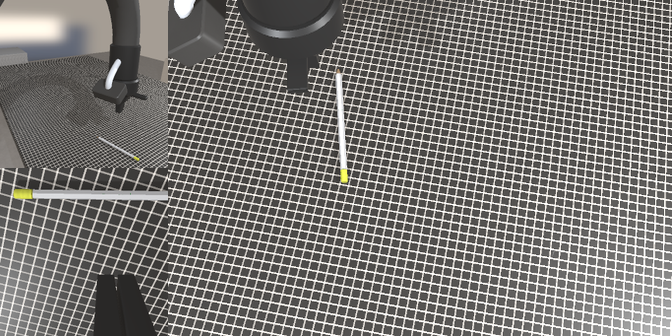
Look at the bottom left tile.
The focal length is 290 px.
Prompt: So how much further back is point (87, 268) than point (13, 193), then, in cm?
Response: 4.3 cm.

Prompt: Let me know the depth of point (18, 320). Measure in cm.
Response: Its depth is about 30.1 cm.

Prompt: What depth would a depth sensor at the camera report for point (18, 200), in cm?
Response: 23.0 cm, roughly.

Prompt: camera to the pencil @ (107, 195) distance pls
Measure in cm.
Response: Looks like 21.8 cm.

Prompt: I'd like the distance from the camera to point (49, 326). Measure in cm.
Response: About 30.4 cm from the camera.

